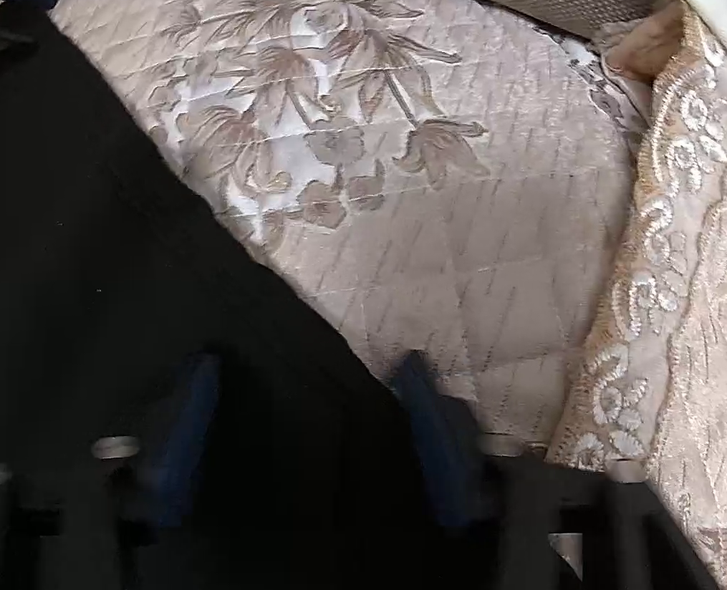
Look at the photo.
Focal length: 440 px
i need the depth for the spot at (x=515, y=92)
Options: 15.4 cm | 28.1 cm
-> 15.4 cm
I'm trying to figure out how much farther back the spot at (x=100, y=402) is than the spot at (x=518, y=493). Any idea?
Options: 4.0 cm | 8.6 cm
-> 4.0 cm
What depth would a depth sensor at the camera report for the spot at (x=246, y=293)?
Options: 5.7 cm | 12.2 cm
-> 12.2 cm
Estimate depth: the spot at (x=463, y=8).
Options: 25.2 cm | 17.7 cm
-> 17.7 cm
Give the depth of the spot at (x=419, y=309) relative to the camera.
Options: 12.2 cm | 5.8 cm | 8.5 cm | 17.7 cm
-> 12.2 cm
